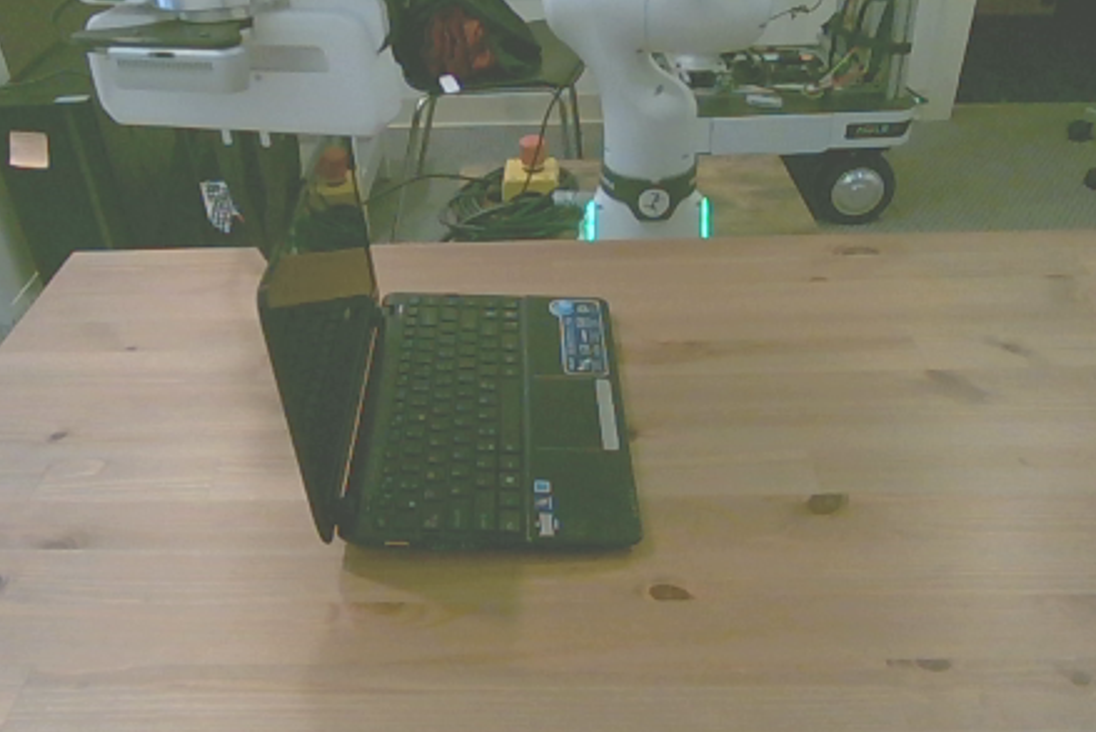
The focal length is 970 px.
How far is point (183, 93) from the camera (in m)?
0.60
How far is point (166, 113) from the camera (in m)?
0.61
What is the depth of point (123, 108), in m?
0.62
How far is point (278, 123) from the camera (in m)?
0.59
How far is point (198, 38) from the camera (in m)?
0.58
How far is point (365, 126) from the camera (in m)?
0.57
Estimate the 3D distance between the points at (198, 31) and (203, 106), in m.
0.06
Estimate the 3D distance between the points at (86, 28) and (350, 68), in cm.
17.5
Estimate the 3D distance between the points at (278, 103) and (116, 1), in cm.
10.8
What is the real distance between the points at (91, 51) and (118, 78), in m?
0.02
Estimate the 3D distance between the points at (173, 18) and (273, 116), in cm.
7.8
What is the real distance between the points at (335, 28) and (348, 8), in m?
0.01
